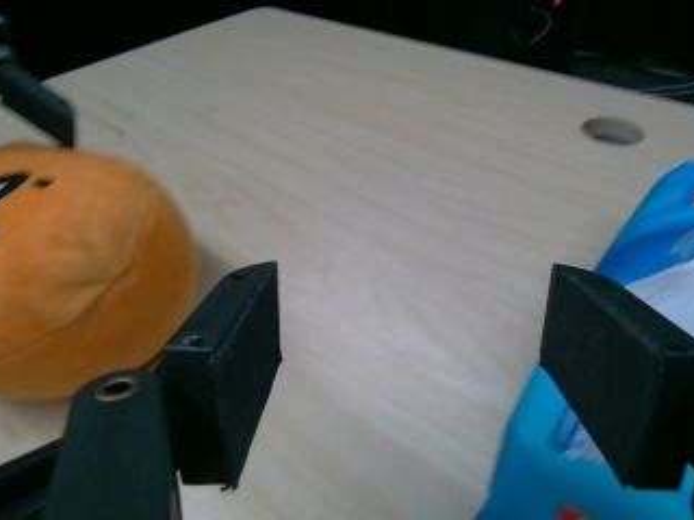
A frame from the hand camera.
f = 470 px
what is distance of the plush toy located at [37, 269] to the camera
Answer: about 17.3 cm
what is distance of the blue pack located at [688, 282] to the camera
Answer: about 14.3 cm
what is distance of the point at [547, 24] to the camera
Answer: about 168.7 cm
